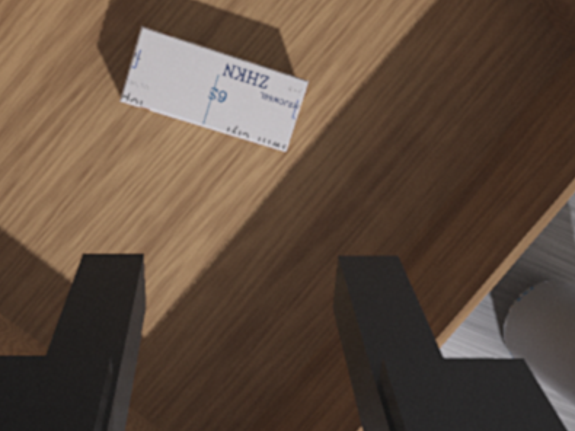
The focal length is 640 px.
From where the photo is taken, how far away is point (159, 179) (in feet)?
1.010

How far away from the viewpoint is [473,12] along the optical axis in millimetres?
326

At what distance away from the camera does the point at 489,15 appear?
0.329 metres

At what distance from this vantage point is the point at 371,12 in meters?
0.314

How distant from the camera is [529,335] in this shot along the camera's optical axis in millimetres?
345

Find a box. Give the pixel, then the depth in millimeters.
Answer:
(213, 89), 282 millimeters

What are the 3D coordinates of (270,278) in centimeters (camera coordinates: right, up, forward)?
(-1.0, -3.2, 33.1)

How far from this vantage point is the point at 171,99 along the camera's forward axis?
27.9 cm

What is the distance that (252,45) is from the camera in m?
0.305

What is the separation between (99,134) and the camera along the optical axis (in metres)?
0.297
